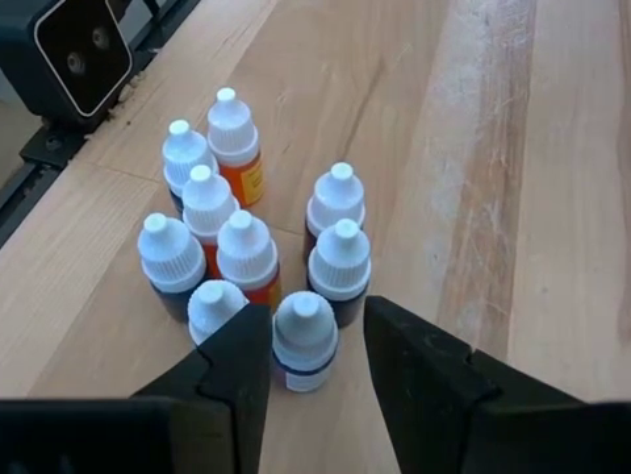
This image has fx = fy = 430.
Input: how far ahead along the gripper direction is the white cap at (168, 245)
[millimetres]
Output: around 11 mm
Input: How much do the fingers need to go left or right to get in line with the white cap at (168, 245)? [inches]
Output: left 1.6 in
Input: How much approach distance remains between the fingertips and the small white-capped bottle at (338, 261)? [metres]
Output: around 0.007 m
